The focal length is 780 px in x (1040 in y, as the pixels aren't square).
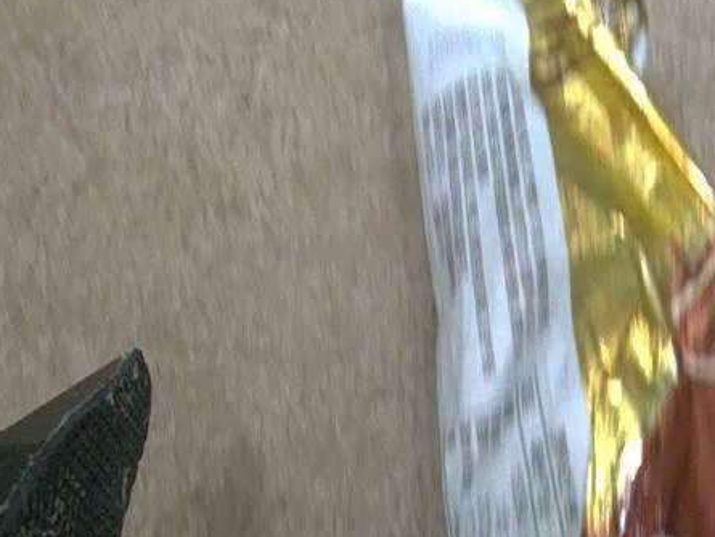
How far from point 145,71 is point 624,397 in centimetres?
13.8

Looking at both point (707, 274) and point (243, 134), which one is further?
point (243, 134)

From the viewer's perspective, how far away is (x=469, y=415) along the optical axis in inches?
5.57

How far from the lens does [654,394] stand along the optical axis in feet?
0.430

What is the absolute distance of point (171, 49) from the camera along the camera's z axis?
0.213m

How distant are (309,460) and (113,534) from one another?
5.5 centimetres

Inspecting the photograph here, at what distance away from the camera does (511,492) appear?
0.432ft

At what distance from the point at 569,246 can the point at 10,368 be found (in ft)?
0.383

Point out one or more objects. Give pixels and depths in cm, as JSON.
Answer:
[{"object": "snack wrapper", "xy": [584, 414], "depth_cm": 13.3}]

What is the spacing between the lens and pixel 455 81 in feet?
0.578

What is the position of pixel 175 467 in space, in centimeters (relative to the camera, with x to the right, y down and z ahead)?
(-3.6, 3.0, 15.8)

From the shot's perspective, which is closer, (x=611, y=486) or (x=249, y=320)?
(x=611, y=486)

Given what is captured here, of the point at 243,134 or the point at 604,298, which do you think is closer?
the point at 604,298

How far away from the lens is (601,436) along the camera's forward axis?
0.426ft

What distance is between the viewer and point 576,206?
15.1cm

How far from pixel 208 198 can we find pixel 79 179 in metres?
0.031

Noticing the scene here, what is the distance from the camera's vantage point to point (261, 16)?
220 millimetres

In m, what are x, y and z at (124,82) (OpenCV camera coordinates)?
(-0.059, -0.035, 0.207)
